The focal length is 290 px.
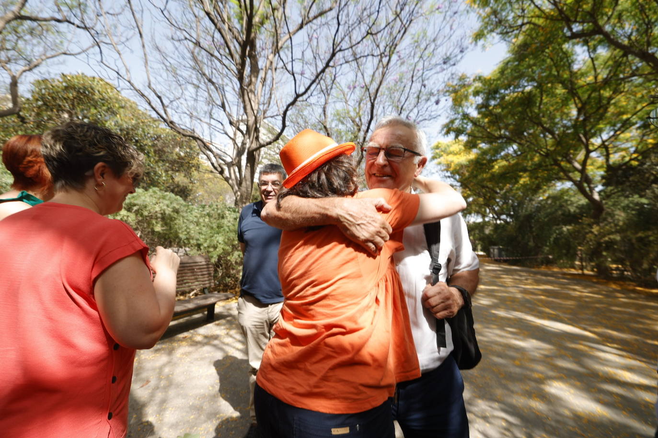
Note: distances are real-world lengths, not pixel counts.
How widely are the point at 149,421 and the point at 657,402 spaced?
4.02m

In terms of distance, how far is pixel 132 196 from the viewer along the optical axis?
659 cm

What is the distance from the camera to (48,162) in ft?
3.76

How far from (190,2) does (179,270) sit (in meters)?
5.70

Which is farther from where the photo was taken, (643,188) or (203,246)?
(643,188)

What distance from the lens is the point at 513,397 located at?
11.2 ft

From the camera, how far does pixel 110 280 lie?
1000mm

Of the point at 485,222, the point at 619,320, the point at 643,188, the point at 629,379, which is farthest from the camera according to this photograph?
the point at 485,222

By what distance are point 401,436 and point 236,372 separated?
2.25 metres

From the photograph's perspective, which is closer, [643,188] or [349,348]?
[349,348]

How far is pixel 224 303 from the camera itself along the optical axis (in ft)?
23.8

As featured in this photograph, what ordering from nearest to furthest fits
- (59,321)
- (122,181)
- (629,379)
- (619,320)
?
(59,321)
(122,181)
(629,379)
(619,320)

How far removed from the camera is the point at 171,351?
448cm

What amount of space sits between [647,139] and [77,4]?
17639 millimetres

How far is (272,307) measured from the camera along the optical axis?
9.89 ft

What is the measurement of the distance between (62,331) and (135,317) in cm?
23

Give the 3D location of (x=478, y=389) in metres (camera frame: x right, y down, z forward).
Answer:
(1.83, 2.10, 3.57)

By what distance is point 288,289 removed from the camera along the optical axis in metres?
1.17

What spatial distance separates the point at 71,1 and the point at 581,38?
13202 mm

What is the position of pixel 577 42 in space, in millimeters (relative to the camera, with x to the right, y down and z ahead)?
(7912, -5608, 9233)

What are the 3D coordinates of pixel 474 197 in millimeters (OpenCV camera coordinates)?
(12393, -1845, 24763)

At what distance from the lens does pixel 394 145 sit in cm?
158

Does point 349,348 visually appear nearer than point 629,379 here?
Yes
